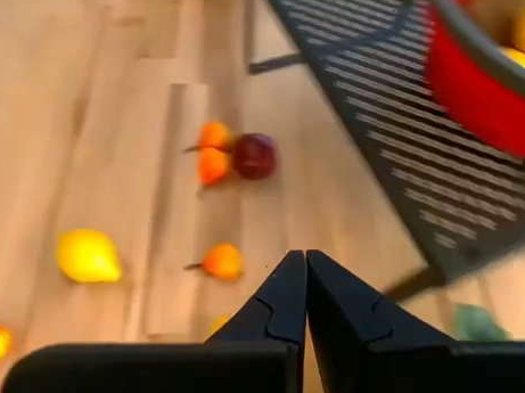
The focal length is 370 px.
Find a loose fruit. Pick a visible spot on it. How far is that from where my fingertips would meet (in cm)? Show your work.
Where the fingertips would meet: pixel (311, 261), depth ~ 10.9 cm
Loose fruit: pixel (222, 261), depth ~ 32.0 cm
Forward = object depth - fingertip depth = 32.0 - 10.9 = 21.1 cm
Right of the fingertips ~ -5.6 cm
Down from the fingertips ~ 3.6 cm
Distance = sqrt(forward**2 + right**2 + down**2) = sqrt(21.1**2 + (-5.6)**2 + 3.6**2) = 22.1 cm
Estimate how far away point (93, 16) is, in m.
0.475
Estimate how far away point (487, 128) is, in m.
0.222
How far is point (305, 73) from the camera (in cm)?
45.4
